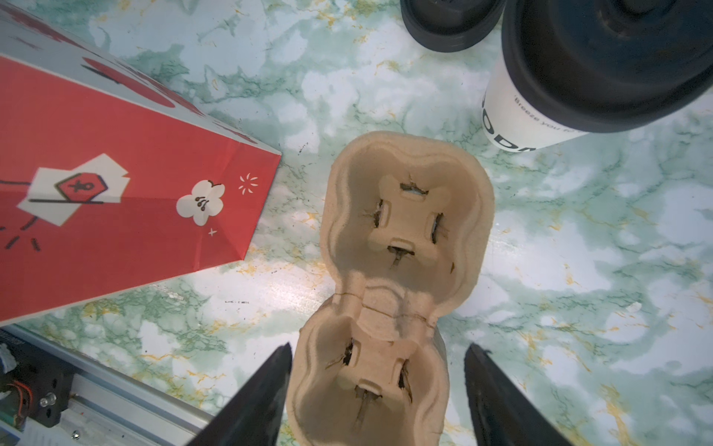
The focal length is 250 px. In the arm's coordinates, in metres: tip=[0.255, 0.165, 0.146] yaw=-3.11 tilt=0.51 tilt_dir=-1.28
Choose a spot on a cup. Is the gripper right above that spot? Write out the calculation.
Cup: at (513, 115)
Going straight down, the gripper lands at: (386, 305)
Gap right in the image ≈ 0.079 m
Gap up in the image ≈ 0.113 m
Image right, in the arm's axes = (cos(yaw), sin(yaw)) = (cos(-3.11), sin(-3.11)) = (-1.000, -0.032)
Image up, in the arm's axes = (-sin(yaw), cos(yaw)) = (0.032, -1.000)
Move = gap right × image right + gap up × image up = 0.079 × (-1.000, -0.032) + 0.113 × (0.032, -1.000) = (-0.075, -0.116) m
Goal = tip + move = (0.255, 0.165) + (-0.075, -0.116) = (0.180, 0.049) m
Distance to move = √((-0.075)² + (-0.116)²) = 0.138 m
Lined up (within 0.02 m)? 0.138 ≥ 0.02, so no
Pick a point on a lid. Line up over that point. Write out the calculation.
Lid: at (617, 58)
Going straight down, the gripper lands at: (386, 305)
Gap right in the image ≈ 0.094 m
Gap up in the image ≈ 0.109 m
Image right, in the arm's axes = (cos(yaw), sin(yaw)) = (cos(-3.11), sin(-3.11)) = (-1.000, -0.032)
Image up, in the arm's axes = (-sin(yaw), cos(yaw)) = (0.032, -1.000)
Move = gap right × image right + gap up × image up = 0.094 × (-1.000, -0.032) + 0.109 × (0.032, -1.000) = (-0.091, -0.112) m
Goal = tip + move = (0.255, 0.165) + (-0.091, -0.112) = (0.164, 0.053) m
Distance to move = √((-0.091)² + (-0.112)²) = 0.144 m
Lined up before the move (within 0.02 m)? 0.144 ≥ 0.02, so no
